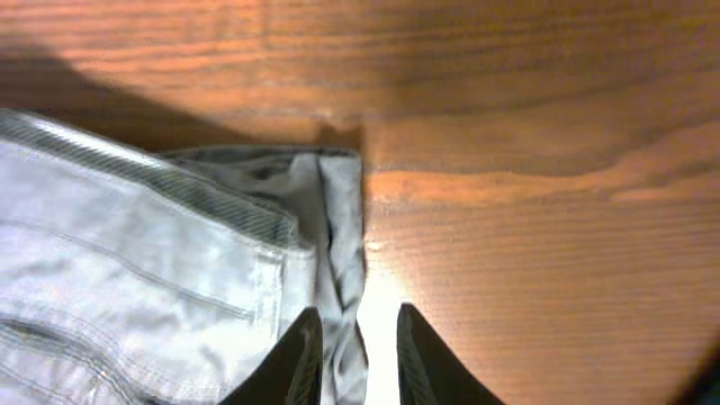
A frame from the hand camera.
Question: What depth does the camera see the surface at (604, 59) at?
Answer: ~17.5 cm

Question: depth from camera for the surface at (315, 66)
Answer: ~18.1 cm

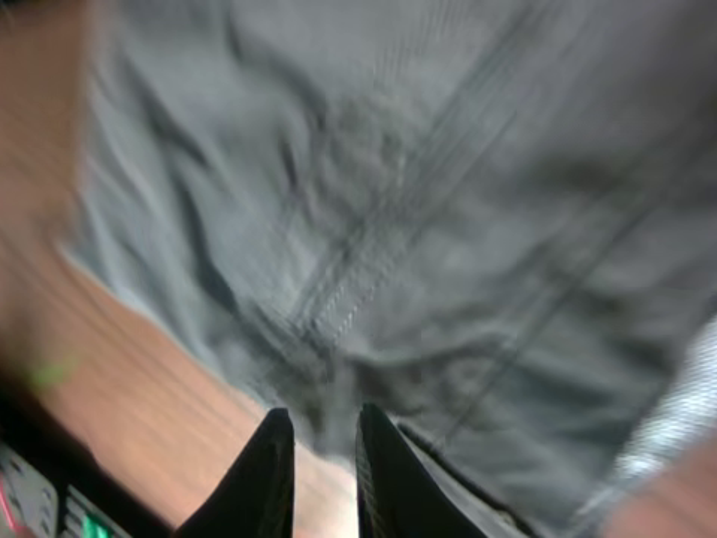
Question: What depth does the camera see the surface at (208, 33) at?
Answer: ~20.3 cm

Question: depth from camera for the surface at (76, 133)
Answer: ~25.1 cm

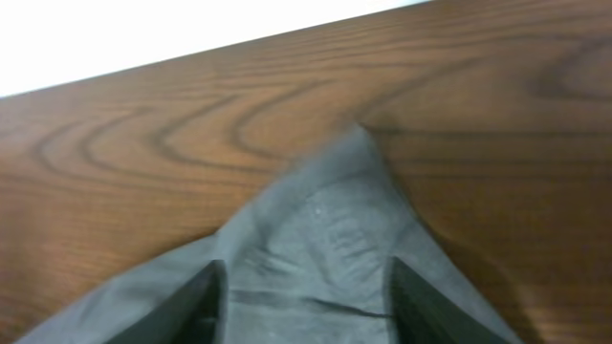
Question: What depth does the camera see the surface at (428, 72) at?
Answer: ~23.4 cm

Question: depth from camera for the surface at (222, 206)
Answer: ~26.0 cm

